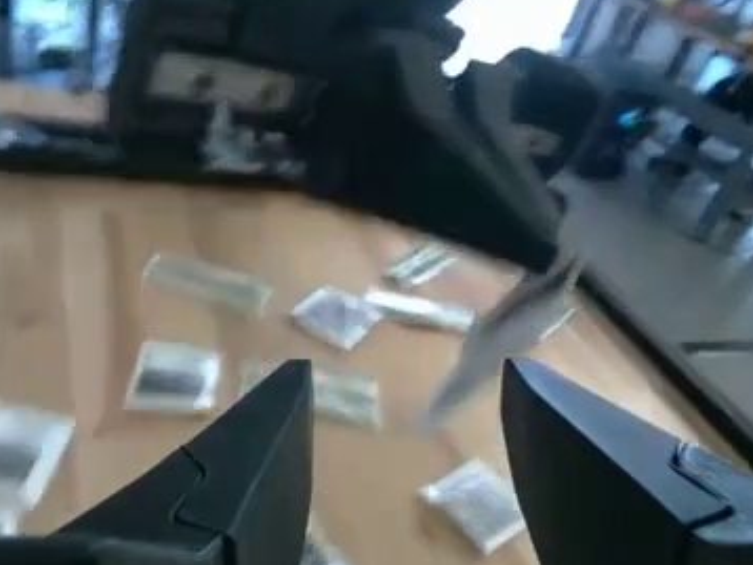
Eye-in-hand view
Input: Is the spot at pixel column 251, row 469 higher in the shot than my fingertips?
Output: No.
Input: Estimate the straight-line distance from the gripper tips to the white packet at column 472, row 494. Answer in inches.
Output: 12.3 inches.
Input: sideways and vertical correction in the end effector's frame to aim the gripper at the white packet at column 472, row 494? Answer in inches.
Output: 2.1 inches to the right, 7.9 inches down.
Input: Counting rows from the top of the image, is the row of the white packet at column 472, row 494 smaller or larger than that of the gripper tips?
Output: Larger.
